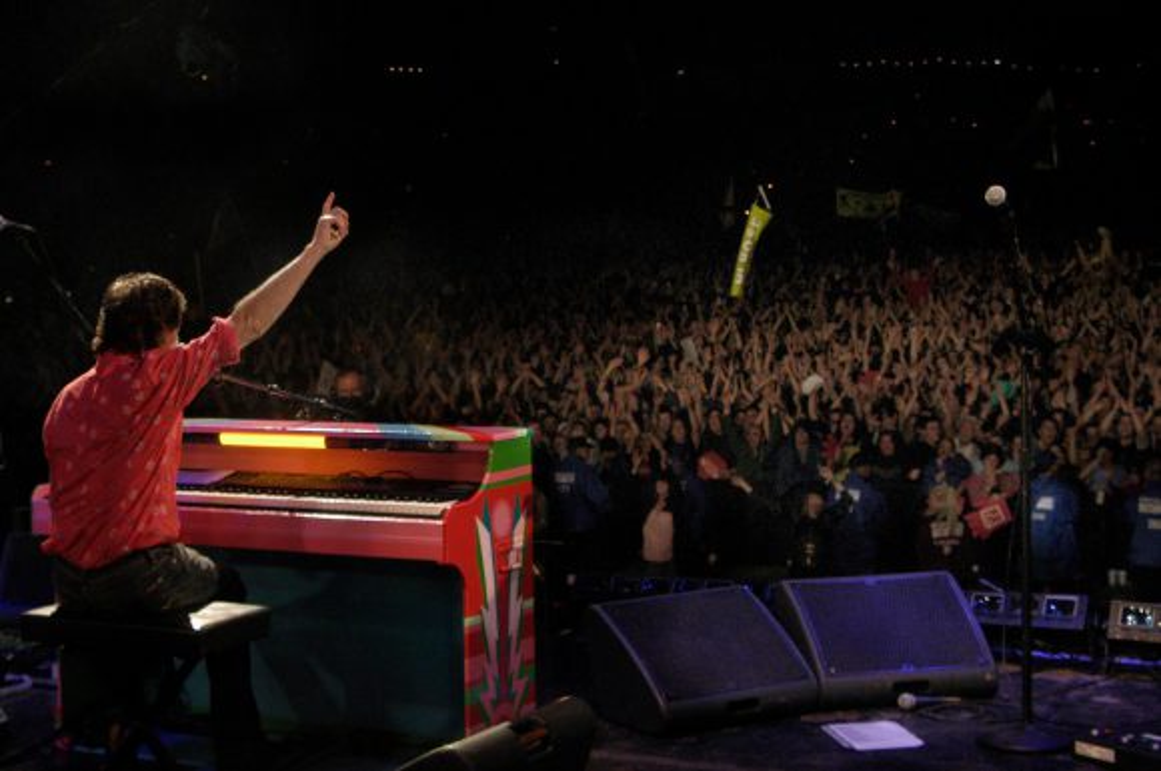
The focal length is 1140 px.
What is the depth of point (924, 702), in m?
4.361
